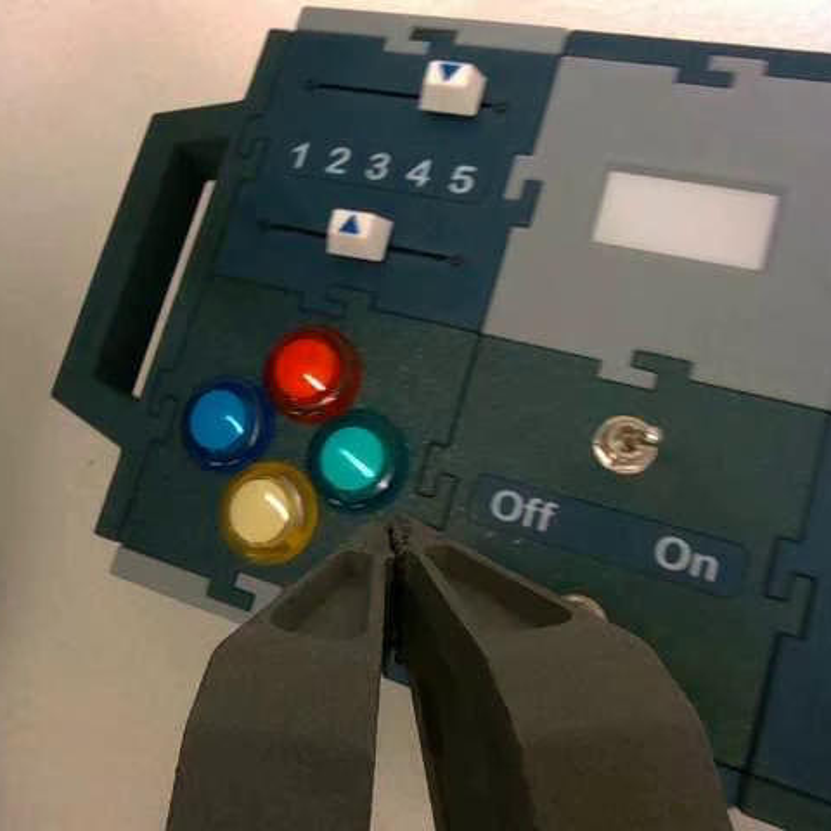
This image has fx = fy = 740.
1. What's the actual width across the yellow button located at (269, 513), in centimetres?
3.1 cm
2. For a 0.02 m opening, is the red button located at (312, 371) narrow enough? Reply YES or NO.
NO
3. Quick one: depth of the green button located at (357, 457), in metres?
0.227 m
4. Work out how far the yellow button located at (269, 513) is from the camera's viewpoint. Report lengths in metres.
0.232 m
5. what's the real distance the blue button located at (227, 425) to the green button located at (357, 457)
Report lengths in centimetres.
4.6 cm
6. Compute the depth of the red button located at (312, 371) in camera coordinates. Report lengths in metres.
0.237 m
